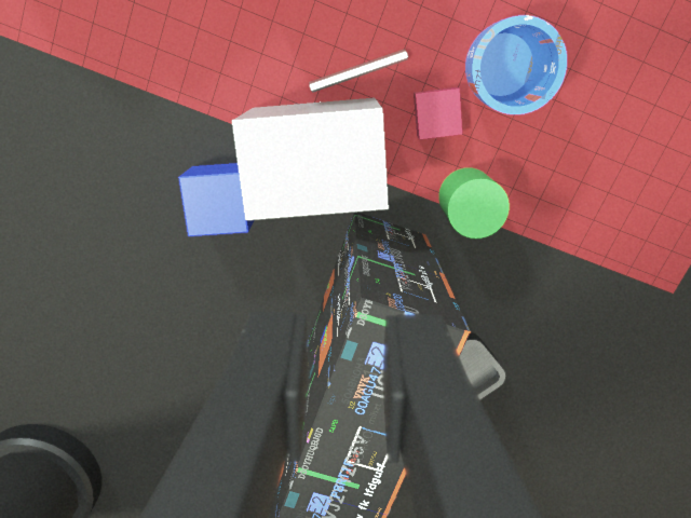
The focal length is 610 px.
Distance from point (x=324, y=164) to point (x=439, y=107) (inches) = 4 inches
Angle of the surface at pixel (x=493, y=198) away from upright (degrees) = 90 deg
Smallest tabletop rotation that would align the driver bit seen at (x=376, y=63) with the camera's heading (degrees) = 73 deg
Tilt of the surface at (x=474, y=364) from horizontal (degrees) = 0 deg
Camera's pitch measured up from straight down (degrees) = 19 deg
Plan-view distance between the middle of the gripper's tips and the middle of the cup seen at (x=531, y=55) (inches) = 4 inches
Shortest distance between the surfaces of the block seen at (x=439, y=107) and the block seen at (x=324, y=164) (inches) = 1 inch
